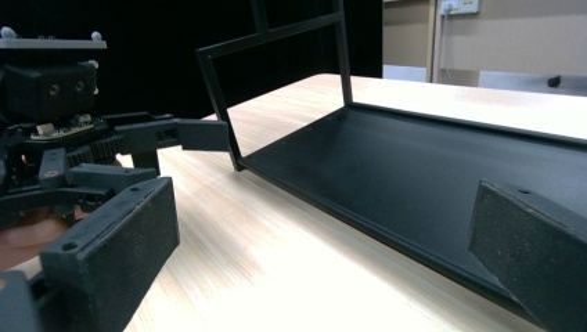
**Question:** Find the distance between the spot at (500, 215) and the camera. A rough figure will do. Spell it out.
**Answer:** eighty millimetres

**Question:** Tell me how far into the scene the spot at (422, 245) sits, measured from the camera. A rough figure will do. Spell it out.
**Answer:** two hundred ten millimetres

**Question:** So how far away from us is the spot at (456, 109) in this picture? A rough figure will do. Spell it out.
**Answer:** four hundred nineteen millimetres

